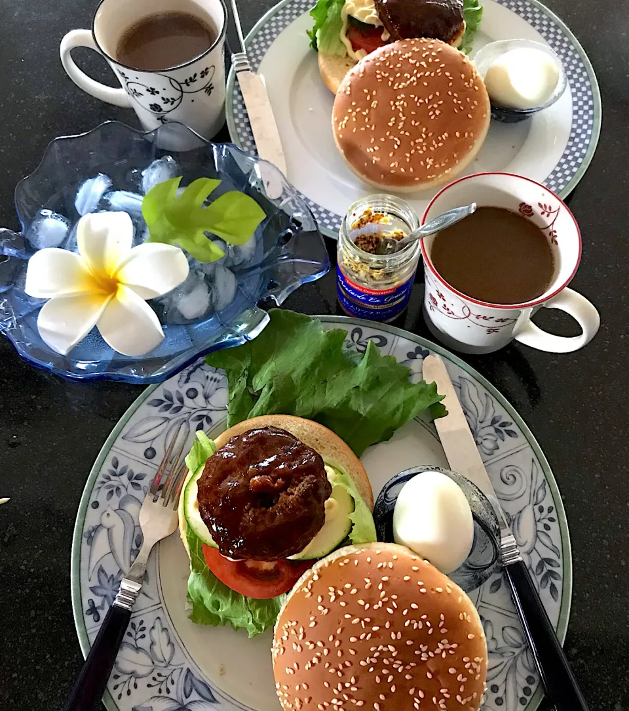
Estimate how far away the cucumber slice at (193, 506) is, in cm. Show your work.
Endpoints: (202, 465), (215, 548)
True span: about 4.6 cm
Span in pixels = sqrt((215 - 202)^2 + (548 - 465)^2) = 84 px
Focal length: about 700 px
Distance from the camera = focal length * true span / span in pixels = 700 * 4.6 / 84 = 38.3 cm
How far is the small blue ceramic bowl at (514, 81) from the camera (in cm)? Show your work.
Endpoints: (499, 40), (527, 118)
True span: about 5.8 cm
Span in pixels = sqrt((527 - 499)^2 + (118 - 40)^2) = 83 px
Distance from the camera = focal length * true span / span in pixels = 700 * 5.8 / 83 = 48.9 cm
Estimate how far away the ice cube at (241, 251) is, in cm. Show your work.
Endpoints: (254, 234), (226, 265)
True span: about 2.6 cm
Span in pixels = sqrt((254 - 226)^2 + (265 - 234)^2) = 42 px
Distance from the camera = focal length * true span / span in pixels = 700 * 2.6 / 42 = 43.3 cm
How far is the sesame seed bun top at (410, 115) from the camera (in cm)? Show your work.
Endpoints: (331, 115), (490, 115)
True span: about 10.4 cm
Span in pixels = 490 - 331 = 159 px
Distance from the camera = focal length * true span / span in pixels = 700 * 10.4 / 159 = 45.8 cm
